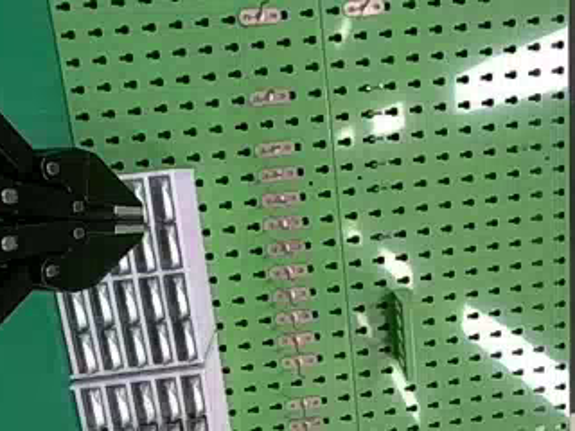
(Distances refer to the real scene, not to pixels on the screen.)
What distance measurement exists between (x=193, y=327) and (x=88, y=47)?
55.2 centimetres

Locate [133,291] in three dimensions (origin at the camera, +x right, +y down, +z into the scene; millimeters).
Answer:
(-250, 125, 637)

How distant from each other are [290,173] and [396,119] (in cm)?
23.7

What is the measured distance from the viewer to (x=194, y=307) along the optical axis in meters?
0.656

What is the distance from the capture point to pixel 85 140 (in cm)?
76.0

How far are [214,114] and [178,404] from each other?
0.529m

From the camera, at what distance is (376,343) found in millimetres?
828

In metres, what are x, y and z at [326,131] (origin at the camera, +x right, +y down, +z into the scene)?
(0.077, -0.165, 0.766)

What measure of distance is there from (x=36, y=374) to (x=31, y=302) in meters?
0.108

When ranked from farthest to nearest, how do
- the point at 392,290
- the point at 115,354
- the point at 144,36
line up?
the point at 392,290, the point at 144,36, the point at 115,354

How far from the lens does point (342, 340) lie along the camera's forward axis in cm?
82.3

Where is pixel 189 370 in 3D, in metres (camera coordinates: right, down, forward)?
(-0.165, 0.263, 0.656)

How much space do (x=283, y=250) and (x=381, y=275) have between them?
0.215 m

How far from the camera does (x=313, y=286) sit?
805 millimetres

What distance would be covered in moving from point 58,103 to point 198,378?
55.1 cm

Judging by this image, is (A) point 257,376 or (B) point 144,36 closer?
(B) point 144,36

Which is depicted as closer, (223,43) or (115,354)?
(115,354)

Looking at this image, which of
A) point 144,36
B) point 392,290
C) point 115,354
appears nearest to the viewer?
point 115,354

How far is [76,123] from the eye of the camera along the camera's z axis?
0.745m

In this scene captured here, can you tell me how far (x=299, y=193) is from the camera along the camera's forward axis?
2.558 feet

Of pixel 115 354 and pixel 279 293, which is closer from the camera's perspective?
pixel 115 354

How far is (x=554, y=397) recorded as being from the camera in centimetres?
86.2

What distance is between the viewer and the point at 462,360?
840 mm
